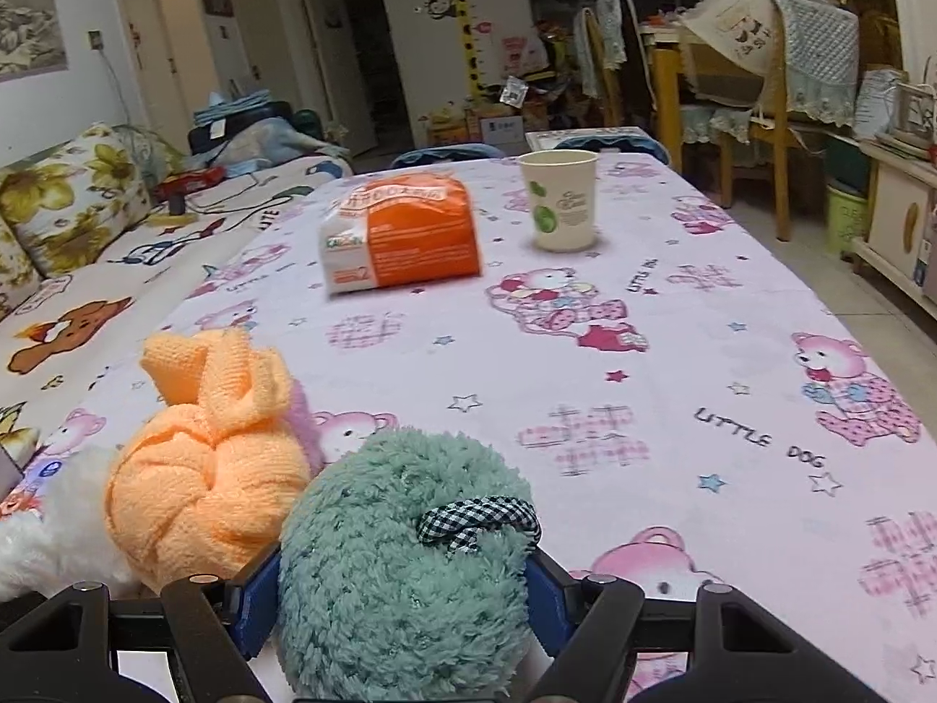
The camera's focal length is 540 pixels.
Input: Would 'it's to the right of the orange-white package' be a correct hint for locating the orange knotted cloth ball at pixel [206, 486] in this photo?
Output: no
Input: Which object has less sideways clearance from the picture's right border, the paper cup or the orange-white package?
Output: the paper cup
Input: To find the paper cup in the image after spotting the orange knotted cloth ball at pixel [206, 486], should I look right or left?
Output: right
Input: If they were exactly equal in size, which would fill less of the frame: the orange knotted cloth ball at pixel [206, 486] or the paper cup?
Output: the paper cup
